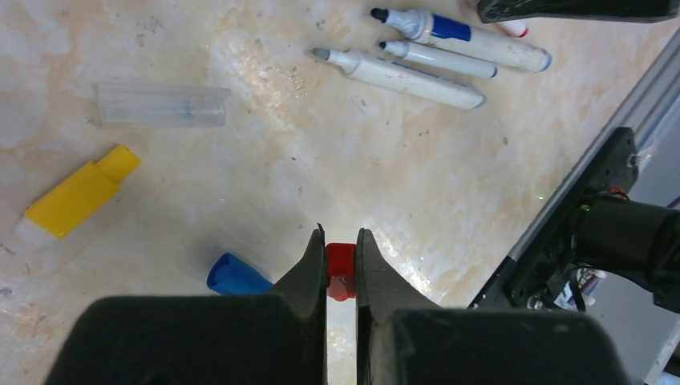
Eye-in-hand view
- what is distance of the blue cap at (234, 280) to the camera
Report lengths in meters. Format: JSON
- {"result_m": 0.146}
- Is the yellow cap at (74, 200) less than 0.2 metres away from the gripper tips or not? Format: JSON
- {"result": true}
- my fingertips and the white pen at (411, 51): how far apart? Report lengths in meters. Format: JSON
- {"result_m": 0.097}
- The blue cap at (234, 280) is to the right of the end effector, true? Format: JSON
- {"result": false}
